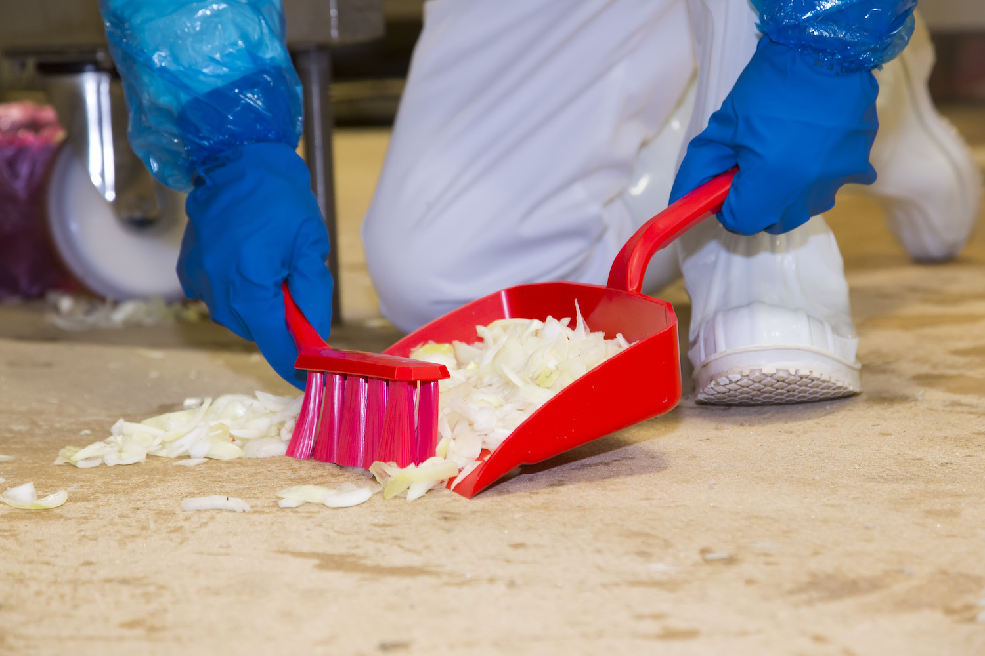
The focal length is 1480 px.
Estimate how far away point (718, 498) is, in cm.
95.7
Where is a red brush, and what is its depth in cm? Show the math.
Location: (360, 401)
Opposite edges: (287, 327), (433, 449)
Size in pixels = sqrt((433 - 287)^2 + (449 - 327)^2) = 190 px
Physical size ≈ 13.0 cm
Depth = focal length * physical size / size in pixels = 1480 * 13.0 / 190 = 101.3 cm
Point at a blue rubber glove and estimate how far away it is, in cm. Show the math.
Location: (257, 249)
Opposite edges: (240, 147), (287, 380)
Size in pixels = sqrt((287 - 240)^2 + (380 - 147)^2) = 238 px
Physical size ≈ 17.9 cm
Depth = focal length * physical size / size in pixels = 1480 * 17.9 / 238 = 111.3 cm
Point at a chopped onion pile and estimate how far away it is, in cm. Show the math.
Location: (198, 433)
Opposite edges: (58, 456), (297, 417)
Size in pixels = sqrt((297 - 58)^2 + (456 - 417)^2) = 242 px
Physical size ≈ 17.8 cm
Depth = focal length * physical size / size in pixels = 1480 * 17.8 / 242 = 108.9 cm
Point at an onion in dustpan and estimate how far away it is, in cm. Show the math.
Location: (496, 390)
Opposite edges: (383, 485), (582, 318)
Size in pixels = sqrt((582 - 383)^2 + (485 - 318)^2) = 260 px
Physical size ≈ 18.0 cm
Depth = focal length * physical size / size in pixels = 1480 * 18.0 / 260 = 102.5 cm
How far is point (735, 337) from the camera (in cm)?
111.8
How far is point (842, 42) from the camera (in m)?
1.062
